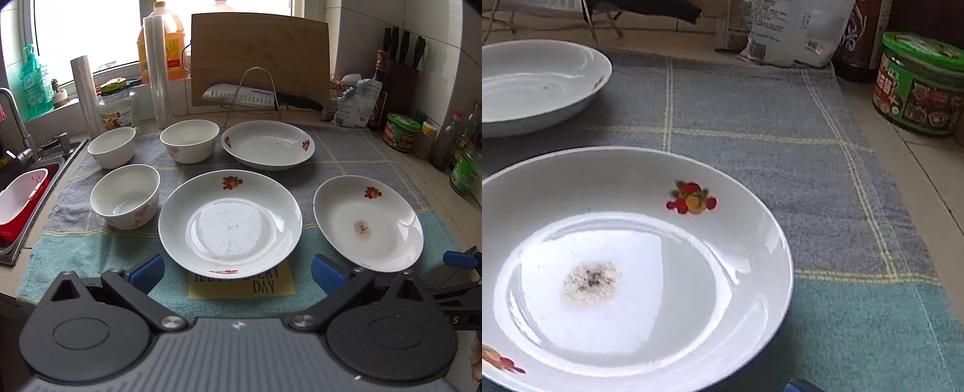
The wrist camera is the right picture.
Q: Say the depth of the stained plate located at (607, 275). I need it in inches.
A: Close to 10 in.
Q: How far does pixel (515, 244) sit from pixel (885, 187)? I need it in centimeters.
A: Straight line: 27 cm.
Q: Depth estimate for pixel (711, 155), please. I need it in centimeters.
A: The depth is 38 cm.
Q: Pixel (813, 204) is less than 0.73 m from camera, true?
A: Yep.
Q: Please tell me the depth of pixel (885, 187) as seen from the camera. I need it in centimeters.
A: 37 cm.
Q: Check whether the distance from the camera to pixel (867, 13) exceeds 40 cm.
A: Yep.
